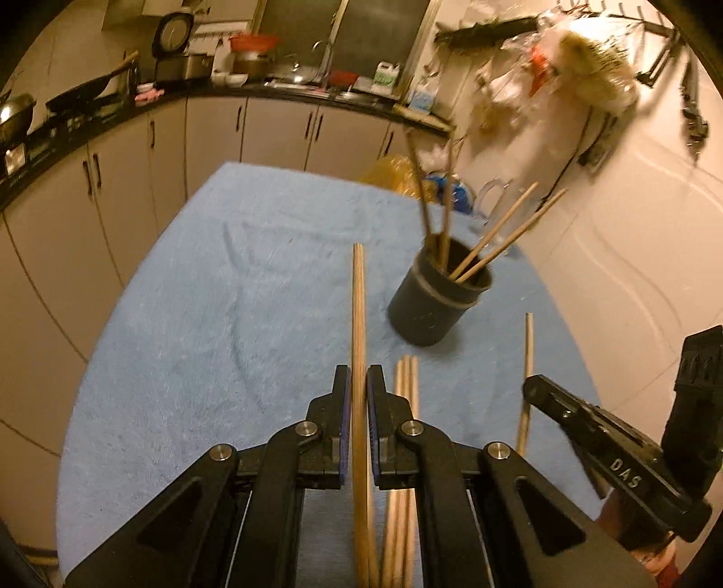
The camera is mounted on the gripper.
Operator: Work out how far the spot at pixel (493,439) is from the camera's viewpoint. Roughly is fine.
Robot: 10 inches
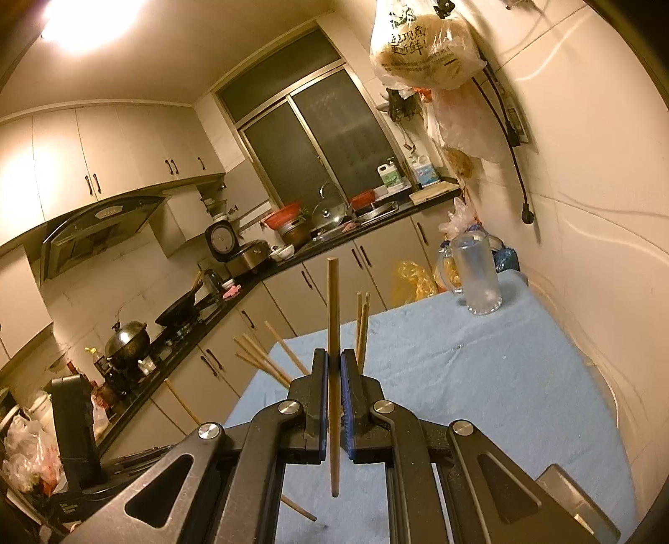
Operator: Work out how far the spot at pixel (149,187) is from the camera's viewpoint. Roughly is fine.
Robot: 48 inches
